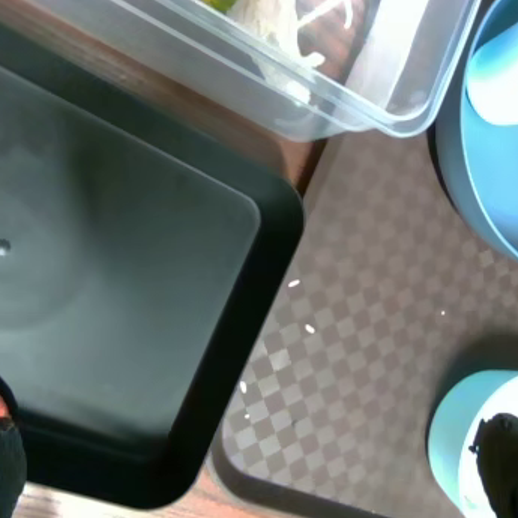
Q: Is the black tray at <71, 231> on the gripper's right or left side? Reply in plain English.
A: The lateral correction needed for the black tray is to the left.
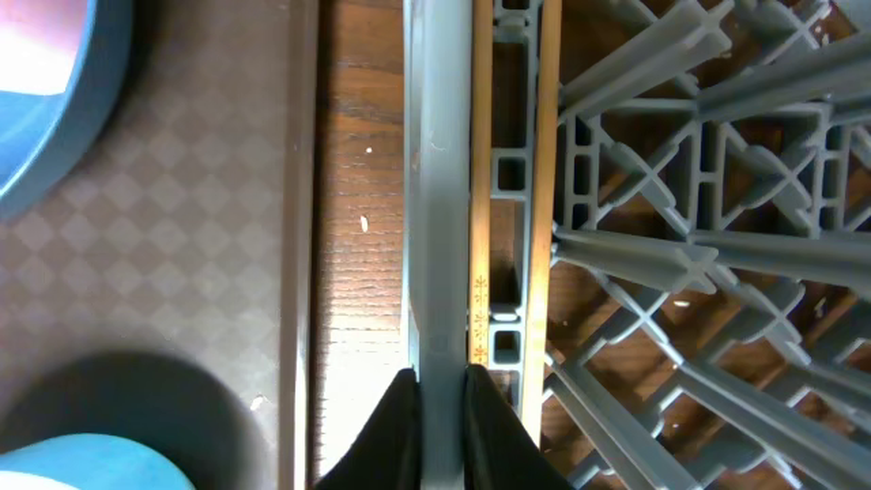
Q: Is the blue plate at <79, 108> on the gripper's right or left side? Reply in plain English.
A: The lateral correction needed for the blue plate at <79, 108> is to the left.
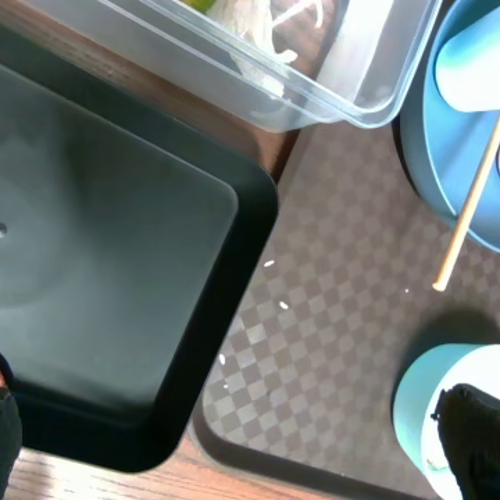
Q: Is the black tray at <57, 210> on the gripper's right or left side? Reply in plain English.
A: The lateral correction needed for the black tray is to the left.
